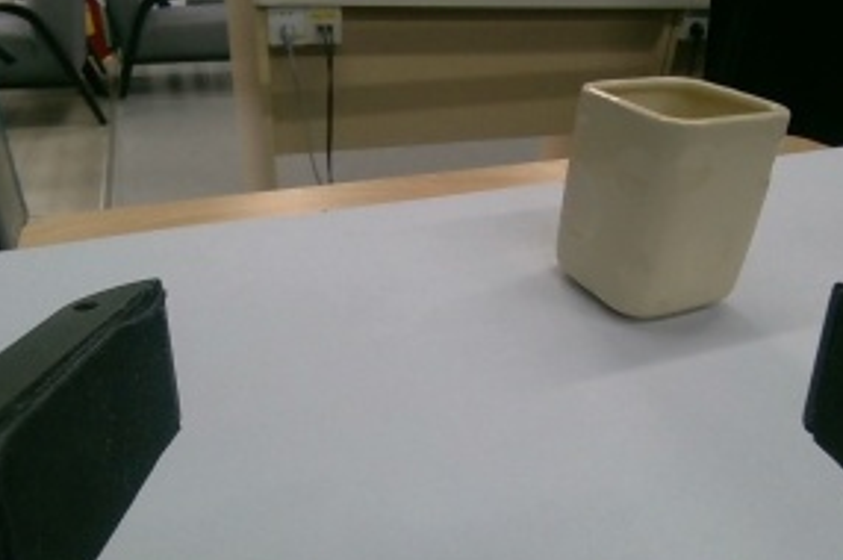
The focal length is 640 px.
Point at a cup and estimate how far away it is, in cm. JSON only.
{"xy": [667, 198], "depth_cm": 29.7}
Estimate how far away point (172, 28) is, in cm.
353.9
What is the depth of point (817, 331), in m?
0.341
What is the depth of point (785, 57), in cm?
142.2
